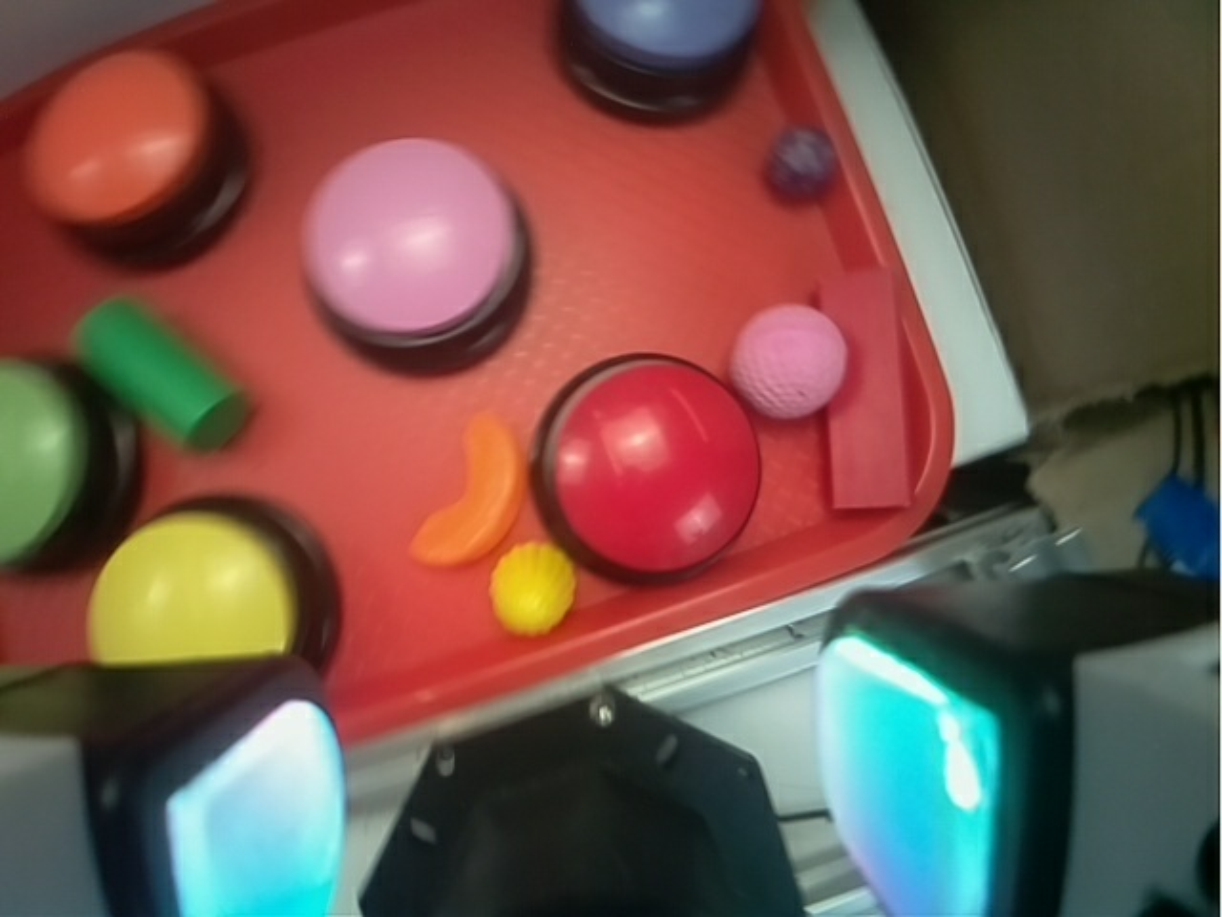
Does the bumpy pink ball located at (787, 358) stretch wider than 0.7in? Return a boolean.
True
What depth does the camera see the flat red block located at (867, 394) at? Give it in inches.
~9.3in
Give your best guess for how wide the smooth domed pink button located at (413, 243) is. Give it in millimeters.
~78mm
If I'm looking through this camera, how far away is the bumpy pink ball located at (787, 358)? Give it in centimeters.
~21.8cm
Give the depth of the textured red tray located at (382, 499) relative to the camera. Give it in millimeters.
~244mm
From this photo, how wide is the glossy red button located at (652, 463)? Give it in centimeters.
~8.1cm
